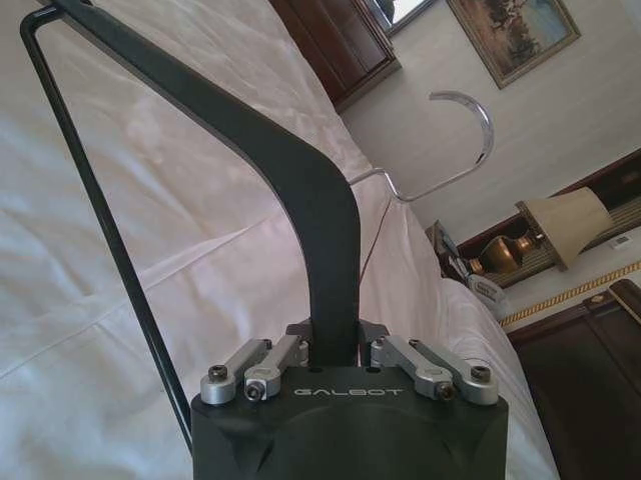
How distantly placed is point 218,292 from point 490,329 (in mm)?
1302

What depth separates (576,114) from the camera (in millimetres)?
3063

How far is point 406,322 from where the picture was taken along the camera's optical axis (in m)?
0.702

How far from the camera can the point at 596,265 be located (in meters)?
2.012

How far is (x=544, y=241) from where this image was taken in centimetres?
212.9

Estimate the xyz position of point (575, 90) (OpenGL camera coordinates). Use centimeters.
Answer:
(201.9, 118.0, -301.4)

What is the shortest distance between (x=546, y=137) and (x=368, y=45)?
164.3cm

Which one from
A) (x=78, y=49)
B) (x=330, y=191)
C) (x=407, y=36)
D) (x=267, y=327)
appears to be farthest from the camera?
(x=407, y=36)

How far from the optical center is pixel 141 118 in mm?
517

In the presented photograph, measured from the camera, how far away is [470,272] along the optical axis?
220.4 cm

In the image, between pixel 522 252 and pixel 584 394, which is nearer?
pixel 584 394

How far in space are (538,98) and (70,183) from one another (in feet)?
11.689

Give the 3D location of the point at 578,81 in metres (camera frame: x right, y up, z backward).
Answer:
(2.027, 1.240, -2.990)

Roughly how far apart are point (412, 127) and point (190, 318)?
133.52 inches

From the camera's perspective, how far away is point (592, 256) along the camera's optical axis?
83.26 inches

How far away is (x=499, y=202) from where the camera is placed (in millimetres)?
3437

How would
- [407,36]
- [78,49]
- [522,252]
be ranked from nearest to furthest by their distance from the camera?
1. [78,49]
2. [522,252]
3. [407,36]

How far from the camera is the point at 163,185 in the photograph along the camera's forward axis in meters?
0.475

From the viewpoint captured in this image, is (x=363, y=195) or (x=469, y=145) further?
(x=469, y=145)

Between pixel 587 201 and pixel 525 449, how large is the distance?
57.89 inches

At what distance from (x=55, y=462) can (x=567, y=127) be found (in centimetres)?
375.4

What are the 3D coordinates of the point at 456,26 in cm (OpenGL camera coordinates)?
(112.1, 172.0, -309.4)

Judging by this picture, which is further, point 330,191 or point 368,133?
point 368,133
